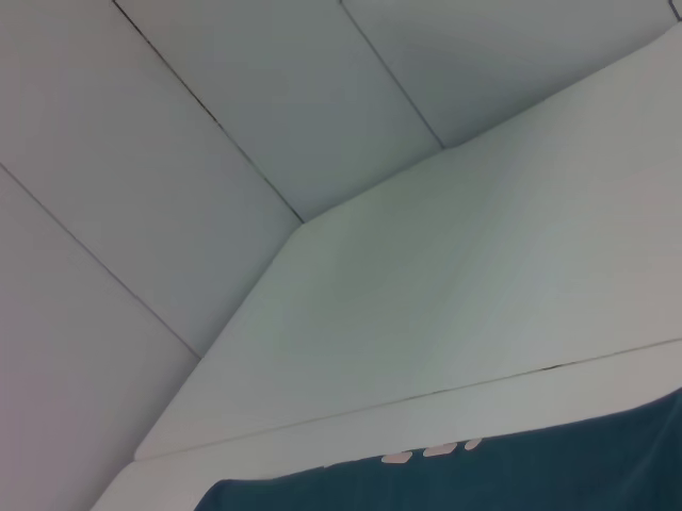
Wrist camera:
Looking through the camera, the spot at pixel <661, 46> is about 33.1in away.
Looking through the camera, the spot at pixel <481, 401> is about 20.6in away.
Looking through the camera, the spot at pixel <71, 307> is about 39.8in away.
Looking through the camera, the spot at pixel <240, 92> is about 47.6in away.
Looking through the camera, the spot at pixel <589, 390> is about 17.9in away.
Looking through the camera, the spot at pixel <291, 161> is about 49.9in away.
